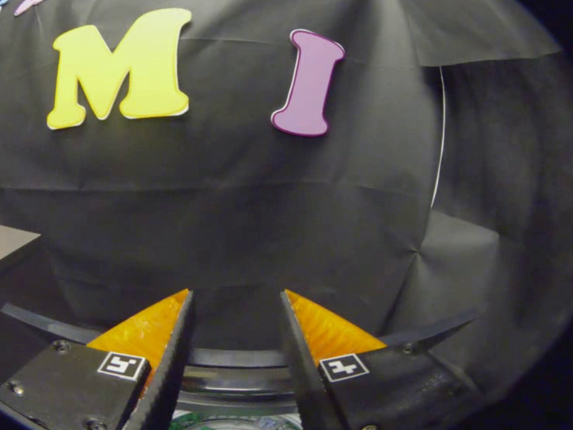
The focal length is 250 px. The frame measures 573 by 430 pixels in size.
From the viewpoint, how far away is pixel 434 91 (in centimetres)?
46.0

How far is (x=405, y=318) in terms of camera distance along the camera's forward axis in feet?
1.856

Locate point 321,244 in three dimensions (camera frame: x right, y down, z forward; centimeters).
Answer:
(9.2, 8.7, 64.6)

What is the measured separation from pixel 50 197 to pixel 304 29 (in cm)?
78.7

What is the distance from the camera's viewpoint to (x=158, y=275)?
58.2cm

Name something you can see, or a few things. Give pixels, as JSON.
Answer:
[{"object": "washing machine", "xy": [236, 369]}]

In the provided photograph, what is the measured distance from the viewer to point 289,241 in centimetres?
62.6

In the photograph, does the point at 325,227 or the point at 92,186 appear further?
the point at 325,227

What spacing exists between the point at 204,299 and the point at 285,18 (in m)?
0.859

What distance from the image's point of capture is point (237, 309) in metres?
0.680

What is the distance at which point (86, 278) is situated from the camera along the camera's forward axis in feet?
1.743

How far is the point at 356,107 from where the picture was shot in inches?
20.56

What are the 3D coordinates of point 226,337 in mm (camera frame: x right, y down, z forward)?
(-177, 472, 722)

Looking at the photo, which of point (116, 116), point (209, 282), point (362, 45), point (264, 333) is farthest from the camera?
point (264, 333)

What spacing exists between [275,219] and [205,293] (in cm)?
30.9

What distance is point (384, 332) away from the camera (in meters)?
0.622

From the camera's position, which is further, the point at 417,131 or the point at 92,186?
the point at 417,131

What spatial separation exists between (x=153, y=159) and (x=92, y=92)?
0.239 meters
